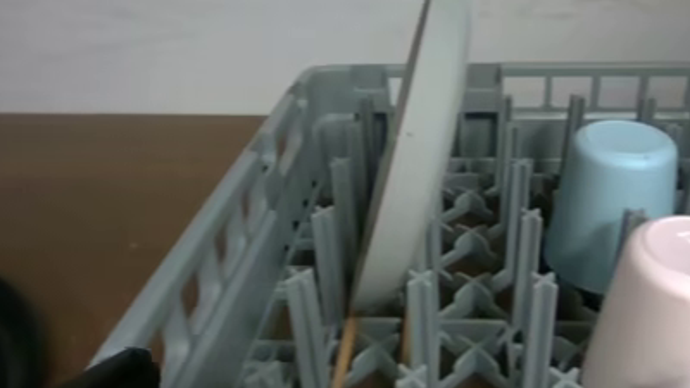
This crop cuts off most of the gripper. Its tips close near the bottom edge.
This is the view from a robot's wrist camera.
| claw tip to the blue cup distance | 23.1 cm |
